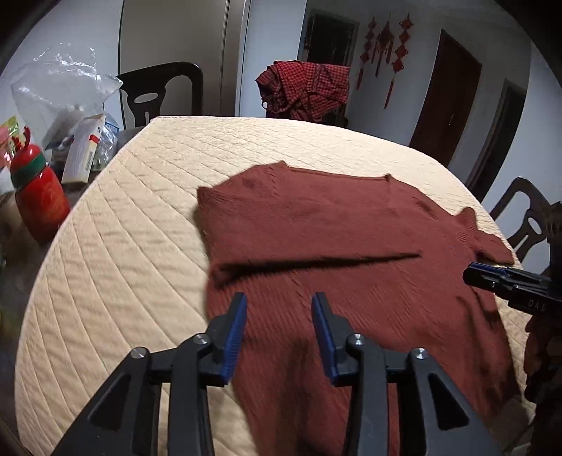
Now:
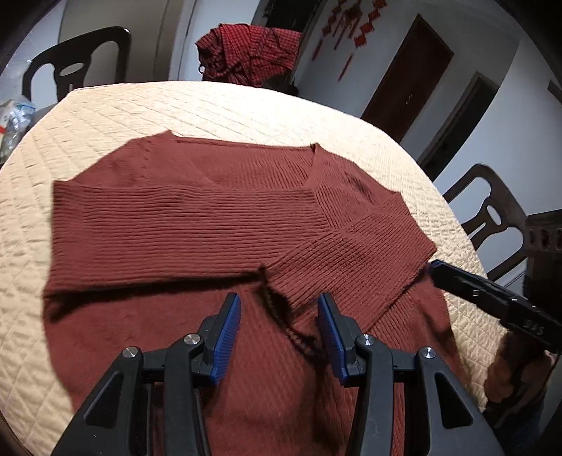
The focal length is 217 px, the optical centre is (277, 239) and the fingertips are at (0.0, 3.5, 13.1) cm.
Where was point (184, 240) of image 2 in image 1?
[328, 237]
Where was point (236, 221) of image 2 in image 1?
[356, 227]
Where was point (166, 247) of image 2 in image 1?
[314, 239]
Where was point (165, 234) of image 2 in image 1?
[310, 232]
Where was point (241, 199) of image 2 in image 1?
[352, 213]
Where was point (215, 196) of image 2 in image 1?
[335, 211]
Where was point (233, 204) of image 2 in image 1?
[349, 217]
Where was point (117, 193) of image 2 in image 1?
[261, 203]
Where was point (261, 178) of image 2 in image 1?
[359, 200]
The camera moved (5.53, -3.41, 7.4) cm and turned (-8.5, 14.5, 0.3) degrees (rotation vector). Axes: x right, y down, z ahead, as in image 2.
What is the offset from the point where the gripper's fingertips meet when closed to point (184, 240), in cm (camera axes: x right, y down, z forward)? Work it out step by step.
Match in image 1: (328, 237)
Lens distortion: too large to triangulate
Depth by eye ≈ 12.9 cm
Right of the camera ≈ -5.9 cm
Down from the camera ≈ 0.0 cm
From the fingertips = (right, down, depth) - fingertips = (-5.9, 0.0, 12.9) - (0.0, 3.5, 13.1) = (-5.9, -3.5, -0.2) cm
Would closing now pinch that exact spot? no
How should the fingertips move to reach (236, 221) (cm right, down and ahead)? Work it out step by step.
Match in image 1: (356, 227)
Lens distortion: too large to triangulate
Depth by eye ≈ 15.3 cm
Right of the camera = (x - centre x) * depth / focal length = (236 - 277) * 15.3 / 217 = -2.9 cm
Down from the camera = (y - centre y) * depth / focal length = (221 - 239) * 15.3 / 217 = -1.3 cm
From the fingertips = (right, down, depth) - fingertips = (-2.9, -1.3, 15.3) - (0.0, 3.5, 13.1) = (-2.9, -4.8, 2.2) cm
Would closing now pinch that exact spot? no
